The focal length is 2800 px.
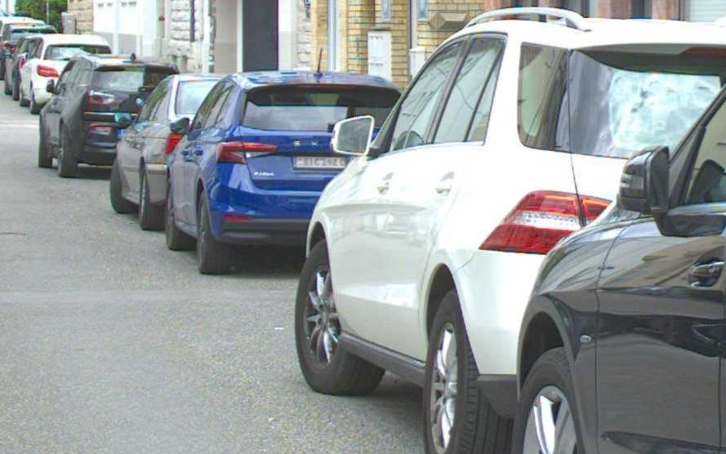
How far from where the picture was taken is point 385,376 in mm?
12684

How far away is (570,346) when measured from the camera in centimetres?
820

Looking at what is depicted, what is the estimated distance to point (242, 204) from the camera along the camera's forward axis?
1954cm

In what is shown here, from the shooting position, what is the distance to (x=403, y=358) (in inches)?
447

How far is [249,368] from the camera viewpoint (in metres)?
14.1

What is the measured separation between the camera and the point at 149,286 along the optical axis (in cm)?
1881

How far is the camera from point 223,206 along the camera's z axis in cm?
2015

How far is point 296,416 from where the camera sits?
1230 centimetres
